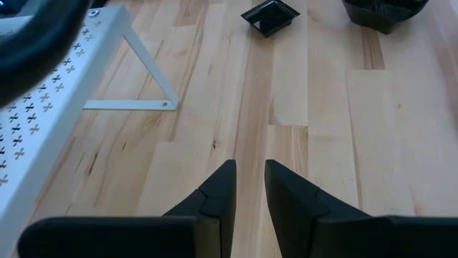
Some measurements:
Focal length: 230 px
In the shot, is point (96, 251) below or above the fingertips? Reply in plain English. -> In the shot, point (96, 251) is below the fingertips.
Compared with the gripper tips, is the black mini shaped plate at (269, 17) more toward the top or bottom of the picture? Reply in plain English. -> The black mini shaped plate at (269, 17) is closer to the top edge than the gripper tips.
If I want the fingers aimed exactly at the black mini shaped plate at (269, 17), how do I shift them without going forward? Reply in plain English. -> Needs 2 in right and 4 in up to point at the black mini shaped plate at (269, 17).
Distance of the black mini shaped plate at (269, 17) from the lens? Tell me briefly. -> About 13 in from the camera.
